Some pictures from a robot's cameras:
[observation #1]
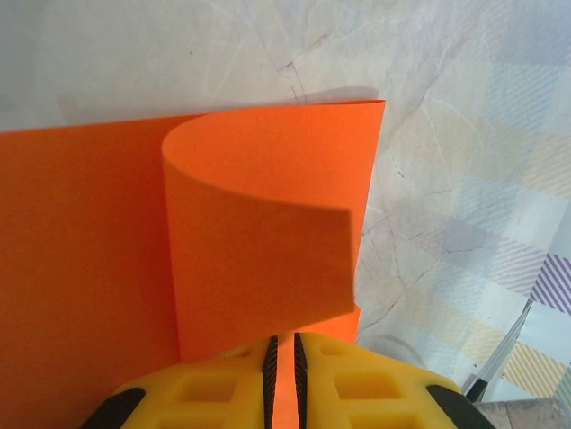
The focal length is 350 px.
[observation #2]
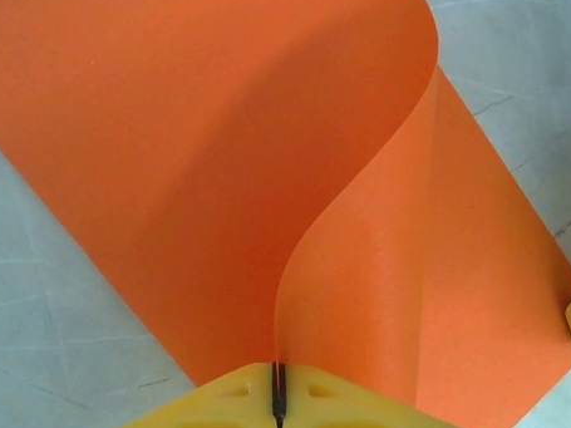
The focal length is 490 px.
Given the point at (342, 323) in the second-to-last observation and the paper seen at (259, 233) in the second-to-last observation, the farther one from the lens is the point at (342, 323) in the second-to-last observation.
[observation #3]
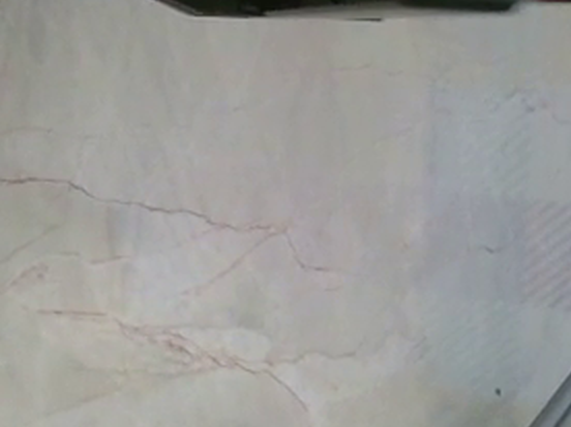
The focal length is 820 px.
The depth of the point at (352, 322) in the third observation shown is 25.5 centimeters.
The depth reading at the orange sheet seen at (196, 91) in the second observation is 11.0 centimeters.
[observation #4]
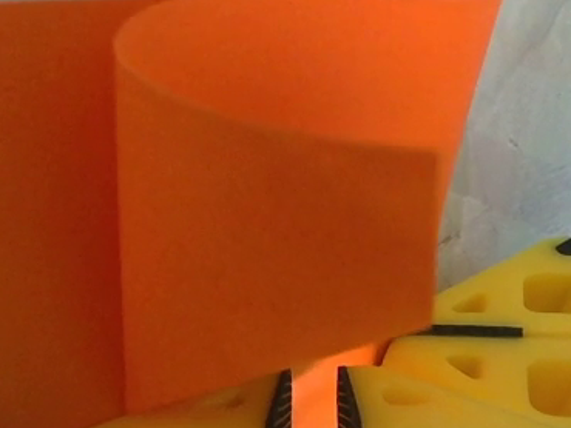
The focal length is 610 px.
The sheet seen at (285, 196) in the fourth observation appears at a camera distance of 7.1 centimeters.
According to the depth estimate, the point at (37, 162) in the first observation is 4.3 centimeters from the camera.
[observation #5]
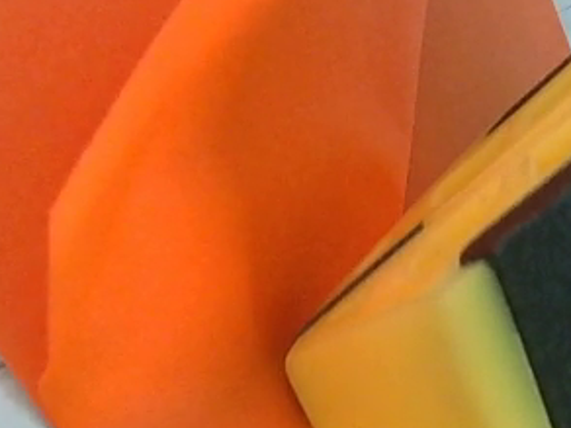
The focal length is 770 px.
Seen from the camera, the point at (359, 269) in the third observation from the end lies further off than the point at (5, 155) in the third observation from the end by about 11.9 centimeters.
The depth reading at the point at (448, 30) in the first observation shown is 10.2 centimeters.
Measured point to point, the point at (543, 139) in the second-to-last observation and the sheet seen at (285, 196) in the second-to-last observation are 7.7 centimeters apart.
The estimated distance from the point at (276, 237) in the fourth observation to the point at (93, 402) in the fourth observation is 2.7 centimeters.
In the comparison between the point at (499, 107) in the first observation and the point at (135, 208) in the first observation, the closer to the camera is the point at (135, 208) in the first observation.
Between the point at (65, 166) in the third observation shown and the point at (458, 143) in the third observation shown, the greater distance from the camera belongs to the point at (458, 143) in the third observation shown.
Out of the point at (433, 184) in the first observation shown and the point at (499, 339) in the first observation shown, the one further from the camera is the point at (499, 339) in the first observation shown.
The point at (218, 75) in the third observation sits 18.3 centimeters from the camera.
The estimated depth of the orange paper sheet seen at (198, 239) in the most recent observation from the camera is 8.5 centimeters.
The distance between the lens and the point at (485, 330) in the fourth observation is 10.2 centimeters.
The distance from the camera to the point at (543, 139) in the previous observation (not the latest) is 12.4 centimeters.
